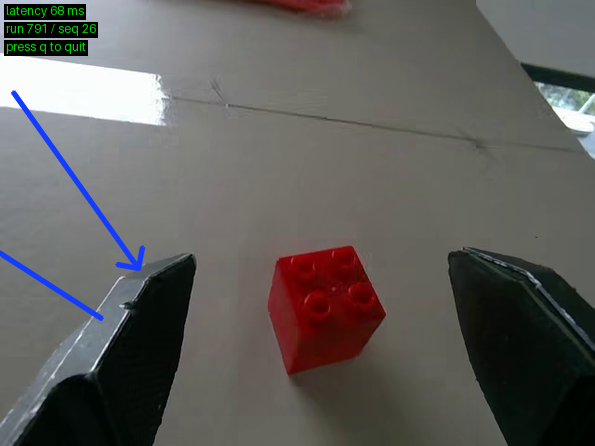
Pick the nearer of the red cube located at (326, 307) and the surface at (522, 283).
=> surface at (522, 283)
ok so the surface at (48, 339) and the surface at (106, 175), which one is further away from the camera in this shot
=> surface at (106, 175)
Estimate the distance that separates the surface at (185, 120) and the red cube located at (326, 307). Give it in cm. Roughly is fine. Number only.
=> 15
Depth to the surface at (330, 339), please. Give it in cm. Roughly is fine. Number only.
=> 12
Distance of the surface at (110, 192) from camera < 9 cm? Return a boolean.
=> false
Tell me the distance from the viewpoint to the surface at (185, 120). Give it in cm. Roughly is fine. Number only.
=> 21
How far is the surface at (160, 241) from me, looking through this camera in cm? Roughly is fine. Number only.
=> 16
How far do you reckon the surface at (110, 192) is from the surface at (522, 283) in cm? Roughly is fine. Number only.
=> 16
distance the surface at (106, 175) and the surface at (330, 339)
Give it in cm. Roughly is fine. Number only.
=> 13
